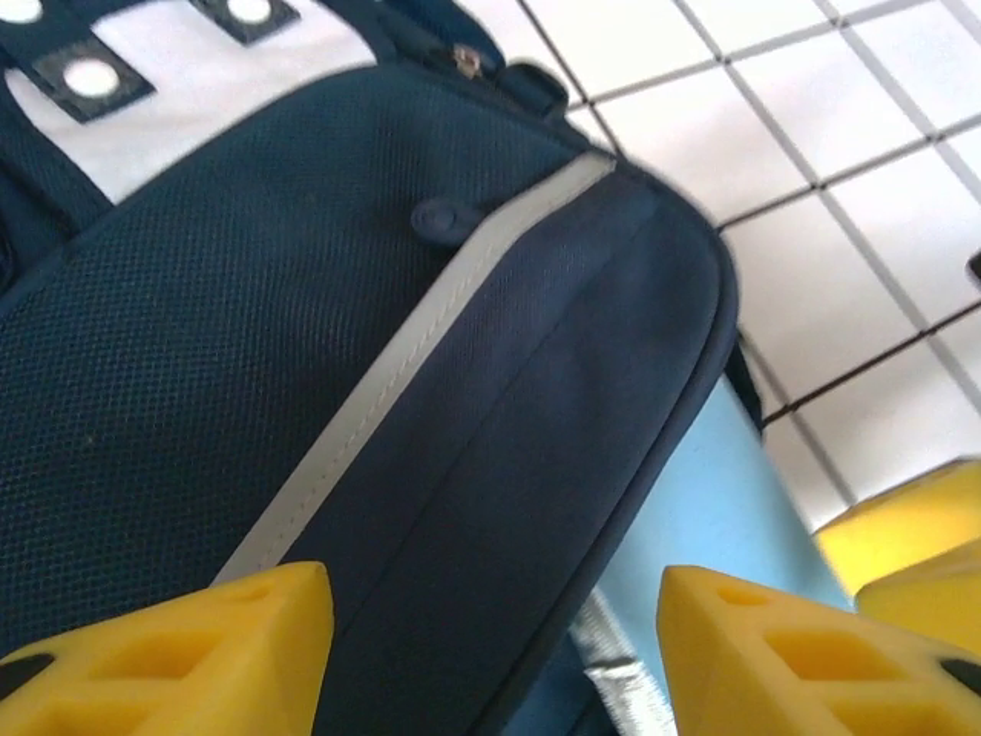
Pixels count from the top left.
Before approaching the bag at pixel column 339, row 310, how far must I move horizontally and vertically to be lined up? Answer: 4.1 cm left and 1.5 cm up
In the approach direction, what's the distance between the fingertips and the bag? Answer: Approximately 8.2 cm
